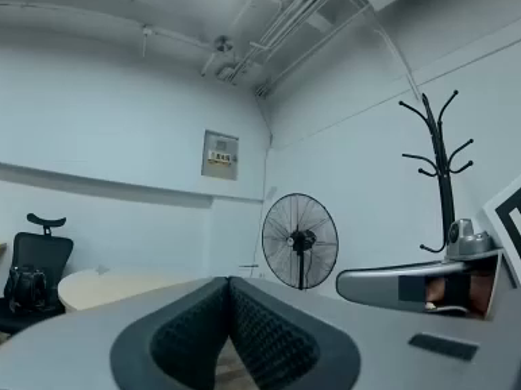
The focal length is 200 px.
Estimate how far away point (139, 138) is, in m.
2.289
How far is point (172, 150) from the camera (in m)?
2.446
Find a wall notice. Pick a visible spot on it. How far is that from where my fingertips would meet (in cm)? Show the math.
Where the fingertips would meet: at (245, 269), depth ≈ 11.0 cm
Wall notice: at (220, 155), depth ≈ 273.5 cm
Ahead = object depth - fingertip depth = 273.5 - 11.0 = 262.5 cm
Right of the fingertips ≈ -15.2 cm
Down from the fingertips ≈ -31.3 cm
Straight-line distance = √(ahead² + right² + down²) = √(262.5² + (-15.2)² + (-31.3)²) = 264.8 cm
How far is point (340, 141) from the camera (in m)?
2.035
